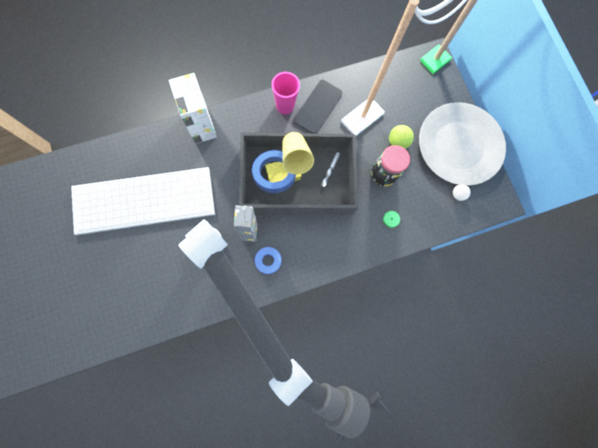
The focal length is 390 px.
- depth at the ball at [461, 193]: 1046 mm
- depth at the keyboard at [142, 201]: 1026 mm
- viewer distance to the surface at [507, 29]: 1007 mm
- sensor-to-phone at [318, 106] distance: 1111 mm
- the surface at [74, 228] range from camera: 1004 mm
